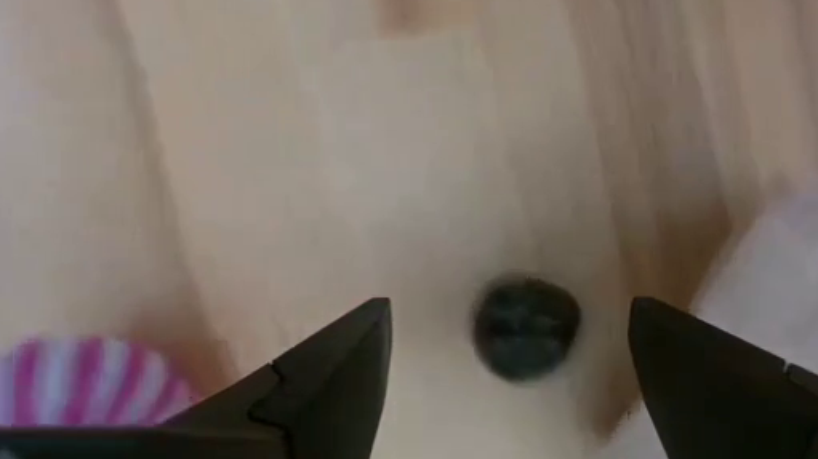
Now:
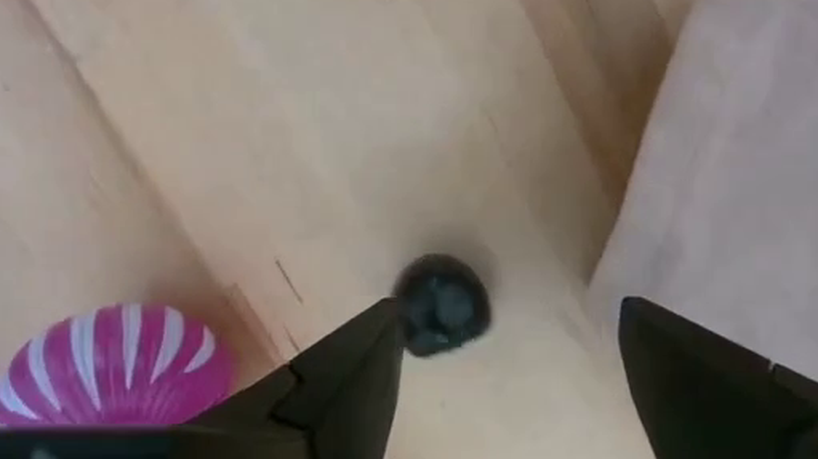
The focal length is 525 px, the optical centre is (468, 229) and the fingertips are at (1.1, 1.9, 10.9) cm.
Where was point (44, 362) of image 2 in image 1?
[3, 389]
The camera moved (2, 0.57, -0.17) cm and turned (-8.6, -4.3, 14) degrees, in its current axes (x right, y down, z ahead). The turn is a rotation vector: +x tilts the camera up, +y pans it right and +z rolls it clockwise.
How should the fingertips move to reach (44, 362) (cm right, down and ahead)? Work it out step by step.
In image 1: (3, 389)
Lens distortion: small
Corrected for the turn = (3, 389) rotated by (8.6, 4.3, -14) degrees = (125, 392)
Shift in x = 125 − 44 = 81 px
Pixels from centre = 125 − 468 = -343 px
Depth = (focal length × move right − pixels from centre × move ahead) ÷ shift = (525 × 2 − (-343) × (-0.17)) ÷ 81 = (1050 − 58.31) ÷ 81 = 991.69 ÷ 81 = 12.2 cm
Right of the camera = (x − centre x) × depth ÷ focal length = (44 − 468) × 12.2 ÷ 525 = -9.9 cm
Down from the camera = (y − centre y) × depth ÷ focal length = (362 − 229) × 12.2 ÷ 525 = 3.1 cm
From the fingertips = (right, down, depth) − fingertips = (-9.9, 3.1, 12.2) − (1.1, 1.9, 10.9) = (-11.0, 1.2, 1.3) cm
Is that point where the fingertips would close? no
